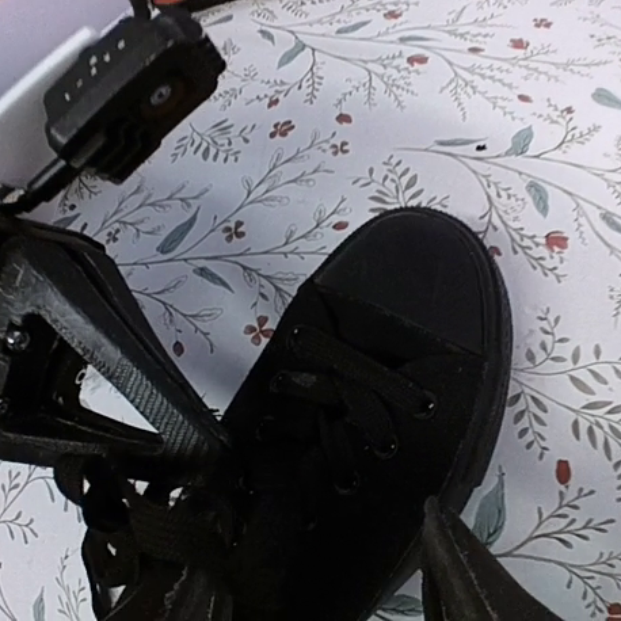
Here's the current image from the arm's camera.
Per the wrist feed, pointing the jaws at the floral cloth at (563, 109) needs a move up.
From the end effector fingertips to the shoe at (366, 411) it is 4.5cm.
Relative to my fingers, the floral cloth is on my right.
